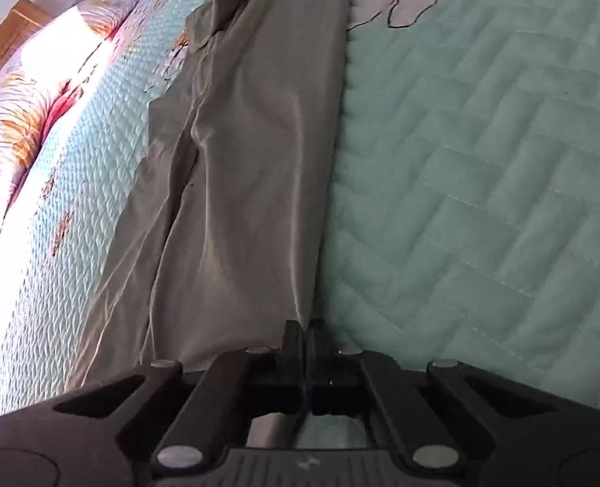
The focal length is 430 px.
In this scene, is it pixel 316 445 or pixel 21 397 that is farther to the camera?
pixel 21 397

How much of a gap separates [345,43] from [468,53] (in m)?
0.081

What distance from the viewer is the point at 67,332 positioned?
35.9 cm

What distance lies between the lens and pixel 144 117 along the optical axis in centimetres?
48.4

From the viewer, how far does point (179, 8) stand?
691 mm

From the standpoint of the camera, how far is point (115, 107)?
666 mm

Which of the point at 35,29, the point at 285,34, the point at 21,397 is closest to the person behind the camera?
the point at 285,34

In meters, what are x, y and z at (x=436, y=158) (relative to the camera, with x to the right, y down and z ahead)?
(0.050, -0.031, 0.150)

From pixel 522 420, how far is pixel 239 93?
0.821ft

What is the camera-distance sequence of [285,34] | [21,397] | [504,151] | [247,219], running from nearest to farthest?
[504,151] < [247,219] < [285,34] < [21,397]

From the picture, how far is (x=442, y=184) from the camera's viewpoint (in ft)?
0.473

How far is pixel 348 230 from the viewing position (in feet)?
0.543

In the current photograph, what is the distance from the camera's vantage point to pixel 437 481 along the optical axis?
0.054 metres

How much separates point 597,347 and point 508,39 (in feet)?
0.411

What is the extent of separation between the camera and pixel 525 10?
146 millimetres

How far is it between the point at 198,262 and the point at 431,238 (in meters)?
0.120

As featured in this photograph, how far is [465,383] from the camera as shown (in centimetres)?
8.0

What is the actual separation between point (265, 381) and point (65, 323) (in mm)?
363

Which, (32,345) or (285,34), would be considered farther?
(32,345)

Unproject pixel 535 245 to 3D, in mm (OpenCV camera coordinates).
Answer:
(67, 1, 111)

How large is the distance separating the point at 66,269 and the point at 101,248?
110 mm

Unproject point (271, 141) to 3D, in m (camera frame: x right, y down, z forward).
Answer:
(-0.015, -0.052, 0.215)

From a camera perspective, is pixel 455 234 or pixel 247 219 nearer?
pixel 455 234
